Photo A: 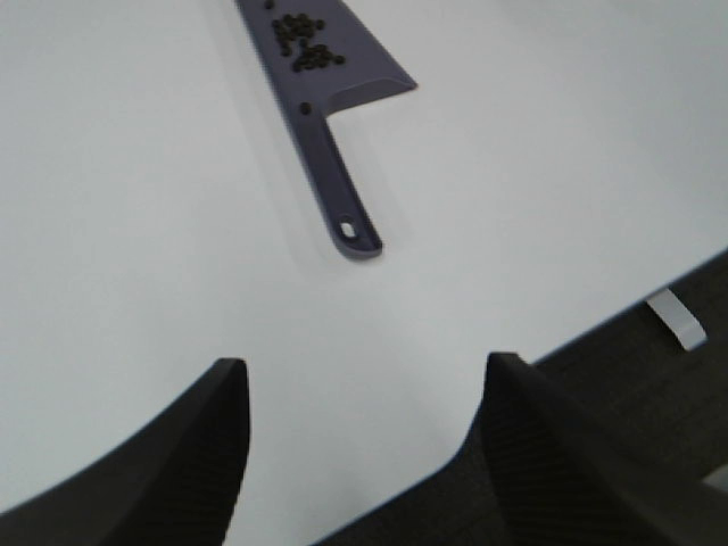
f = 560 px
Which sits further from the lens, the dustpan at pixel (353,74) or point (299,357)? the dustpan at pixel (353,74)
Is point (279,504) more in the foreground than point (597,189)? yes
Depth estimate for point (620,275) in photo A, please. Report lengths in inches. 14.8 inches
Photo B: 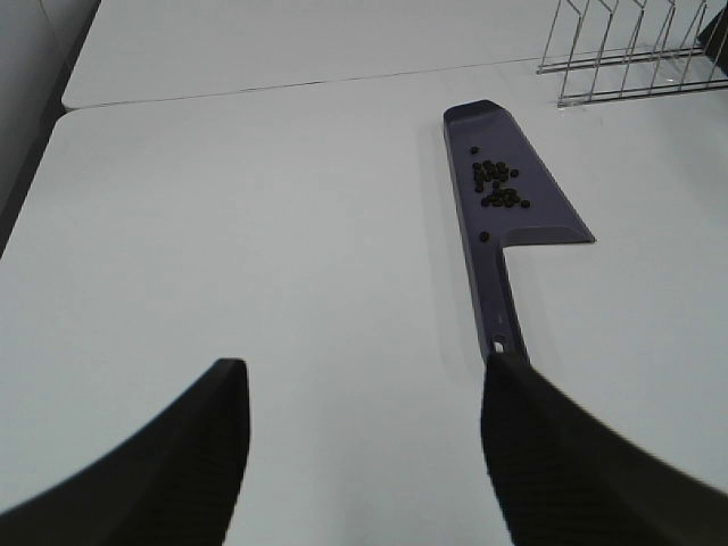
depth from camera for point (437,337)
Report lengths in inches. 16.6 inches
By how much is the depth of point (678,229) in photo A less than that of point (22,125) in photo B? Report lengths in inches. 11.9 inches
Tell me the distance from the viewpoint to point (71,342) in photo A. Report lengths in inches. 13.8 inches
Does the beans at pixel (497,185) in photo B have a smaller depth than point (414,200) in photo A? no
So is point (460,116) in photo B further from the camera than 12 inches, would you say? yes
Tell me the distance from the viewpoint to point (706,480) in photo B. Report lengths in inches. 13.6 inches
